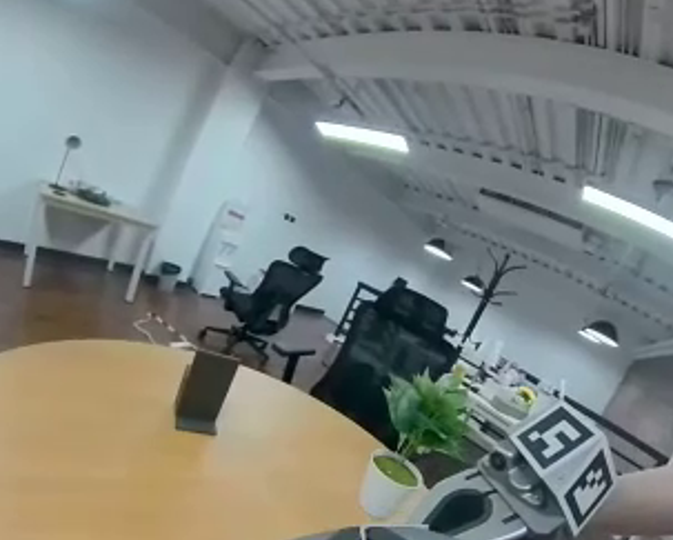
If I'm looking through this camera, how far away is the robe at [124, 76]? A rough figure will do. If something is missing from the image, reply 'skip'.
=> skip
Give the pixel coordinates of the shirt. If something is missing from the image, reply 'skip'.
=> skip
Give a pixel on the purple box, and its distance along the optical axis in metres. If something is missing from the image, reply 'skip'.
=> skip
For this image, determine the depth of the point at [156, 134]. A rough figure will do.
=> 3.5 m, roughly.
